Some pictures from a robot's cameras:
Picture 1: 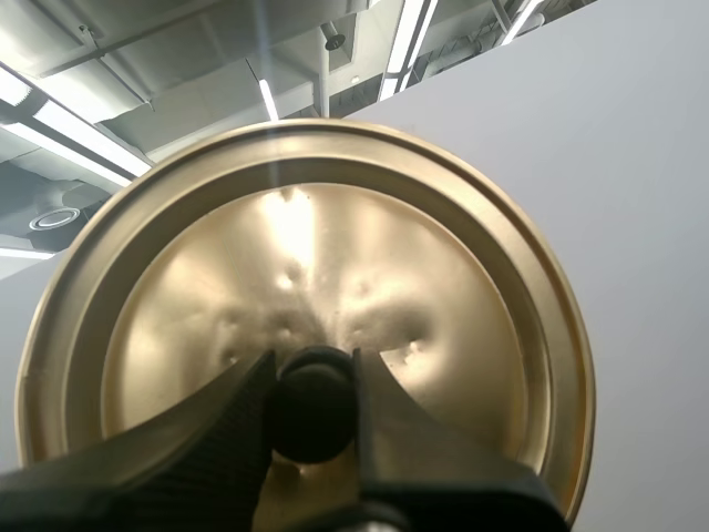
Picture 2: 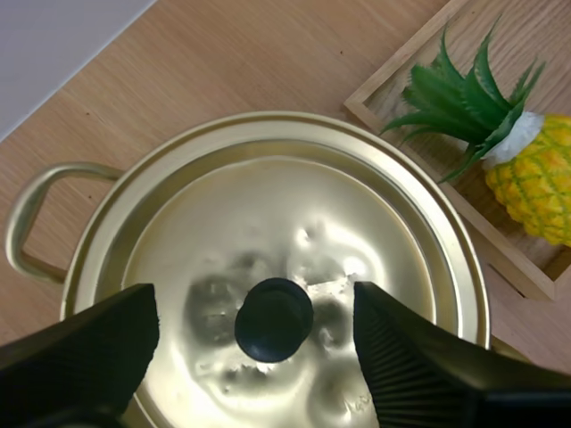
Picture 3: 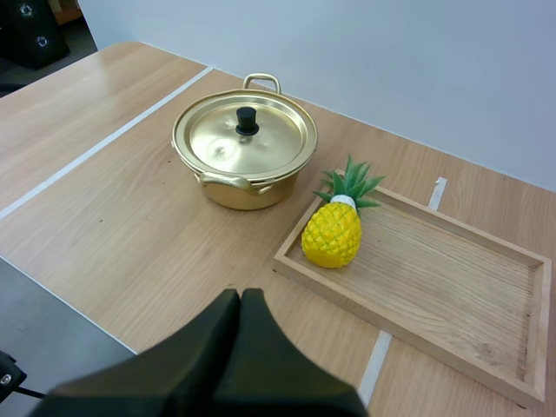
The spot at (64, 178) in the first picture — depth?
~51.3 inches
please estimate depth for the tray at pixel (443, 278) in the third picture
~14.3 inches
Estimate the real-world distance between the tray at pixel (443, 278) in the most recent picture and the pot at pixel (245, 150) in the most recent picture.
~10.1 inches
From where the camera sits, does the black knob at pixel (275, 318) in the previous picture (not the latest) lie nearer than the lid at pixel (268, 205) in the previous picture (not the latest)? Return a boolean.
true
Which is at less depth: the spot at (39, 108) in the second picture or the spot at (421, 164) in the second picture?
the spot at (421, 164) in the second picture
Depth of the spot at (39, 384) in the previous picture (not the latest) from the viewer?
~2.5 inches
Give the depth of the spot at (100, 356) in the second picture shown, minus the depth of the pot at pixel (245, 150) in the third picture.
-11.6 inches
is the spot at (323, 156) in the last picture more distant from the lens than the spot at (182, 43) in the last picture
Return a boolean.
false
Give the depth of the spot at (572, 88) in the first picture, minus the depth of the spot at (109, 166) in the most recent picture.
-5.5 inches
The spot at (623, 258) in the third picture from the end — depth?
~11.9 inches
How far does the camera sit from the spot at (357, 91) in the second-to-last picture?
~8.0 inches
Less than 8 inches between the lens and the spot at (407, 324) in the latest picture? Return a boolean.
false
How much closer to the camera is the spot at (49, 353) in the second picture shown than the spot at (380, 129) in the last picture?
18.6 inches
